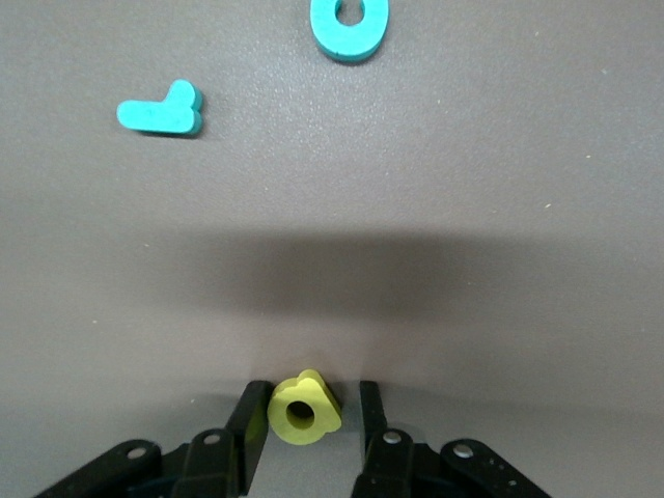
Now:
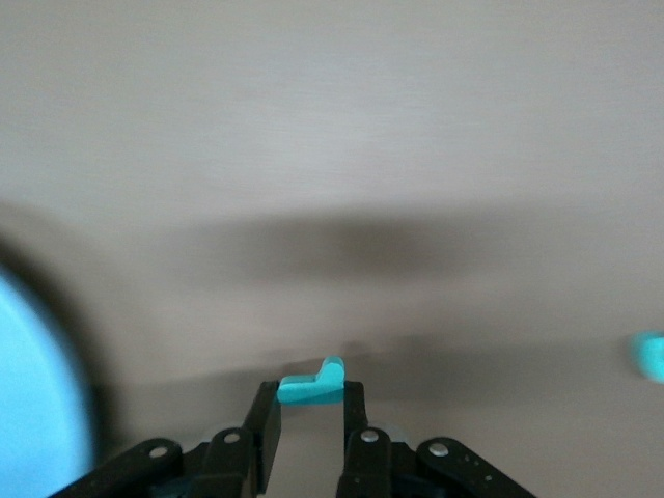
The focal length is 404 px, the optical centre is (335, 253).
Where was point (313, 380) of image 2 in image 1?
moved
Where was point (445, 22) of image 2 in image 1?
out of view
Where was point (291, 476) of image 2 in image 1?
out of view
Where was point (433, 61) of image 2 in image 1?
out of view
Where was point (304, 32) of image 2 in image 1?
out of view
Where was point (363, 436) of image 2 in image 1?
on the gripper
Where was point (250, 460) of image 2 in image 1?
on the gripper
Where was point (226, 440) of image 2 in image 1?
on the gripper
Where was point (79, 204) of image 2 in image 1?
out of view
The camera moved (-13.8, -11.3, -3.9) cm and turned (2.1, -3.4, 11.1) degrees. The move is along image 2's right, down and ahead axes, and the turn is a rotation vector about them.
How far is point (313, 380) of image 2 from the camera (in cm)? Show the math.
Same point in image 1: it moved, so can't triangulate
Estimated depth ≈ 15.0 cm
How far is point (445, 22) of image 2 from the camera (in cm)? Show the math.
Same point in image 1: out of view, so can't triangulate
Estimated depth ≈ 15.6 cm
